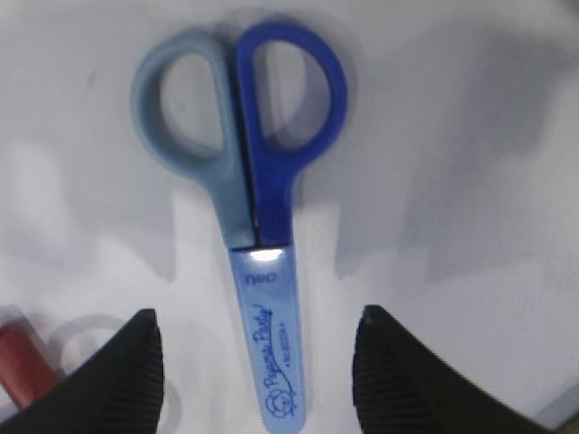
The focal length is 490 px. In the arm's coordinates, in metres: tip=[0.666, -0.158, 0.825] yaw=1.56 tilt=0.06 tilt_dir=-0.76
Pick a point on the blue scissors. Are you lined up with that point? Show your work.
Blue scissors: at (253, 207)
Where the gripper would land: (257, 281)
Offset right in the picture ≈ -0.001 m
Offset up in the picture ≈ 0.021 m
Picture right, in the arm's axes = (cos(yaw), sin(yaw)) = (cos(1.56), sin(1.56)) = (0.011, 1.000)
Picture up, in the arm's axes = (-sin(yaw), cos(yaw)) = (-1.000, 0.011)
Move = offset right × picture right + offset up × picture up = -0.001 × (0.011, 1.000) + 0.021 × (-1.000, 0.011) = (-0.021, -0.001) m
Goal = tip + move = (0.666, -0.158) + (-0.021, -0.001) = (0.645, -0.159) m
Distance to move = √((-0.021)² + (-0.001)²) = 0.021 m
Lined up (within 0.02 m)? 0.021 ≥ 0.02, so no
